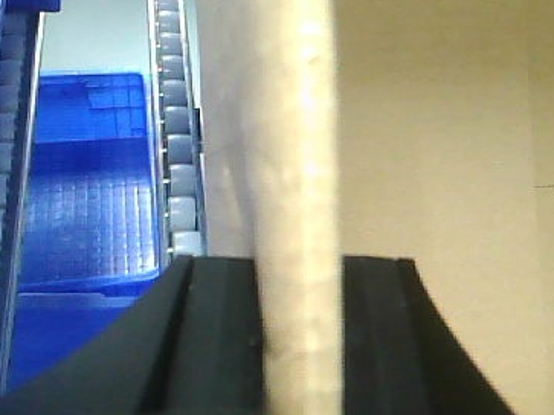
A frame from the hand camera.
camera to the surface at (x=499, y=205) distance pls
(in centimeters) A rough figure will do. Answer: 34 centimeters
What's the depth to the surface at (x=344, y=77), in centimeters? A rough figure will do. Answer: 32 centimeters
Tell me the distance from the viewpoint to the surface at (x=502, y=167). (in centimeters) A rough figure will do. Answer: 34 centimeters
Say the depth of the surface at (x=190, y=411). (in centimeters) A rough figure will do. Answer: 9 centimeters
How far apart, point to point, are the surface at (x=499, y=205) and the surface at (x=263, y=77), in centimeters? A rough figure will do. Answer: 26 centimeters
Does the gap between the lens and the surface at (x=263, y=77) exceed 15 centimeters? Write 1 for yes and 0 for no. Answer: 0
